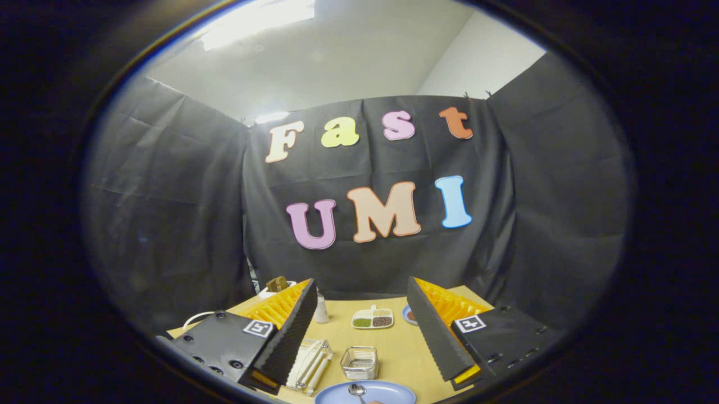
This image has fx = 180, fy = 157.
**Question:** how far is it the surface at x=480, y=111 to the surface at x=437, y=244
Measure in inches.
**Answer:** around 45.4 in

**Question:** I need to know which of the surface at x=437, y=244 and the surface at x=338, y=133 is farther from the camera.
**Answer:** the surface at x=338, y=133

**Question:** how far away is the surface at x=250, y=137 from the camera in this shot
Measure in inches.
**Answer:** around 43.0 in

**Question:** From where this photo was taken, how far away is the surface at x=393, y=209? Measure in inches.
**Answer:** around 38.0 in

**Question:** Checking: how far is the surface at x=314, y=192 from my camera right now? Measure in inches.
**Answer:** around 40.7 in

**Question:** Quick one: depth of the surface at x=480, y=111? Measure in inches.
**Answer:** around 38.1 in

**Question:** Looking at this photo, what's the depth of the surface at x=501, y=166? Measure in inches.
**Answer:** around 34.4 in

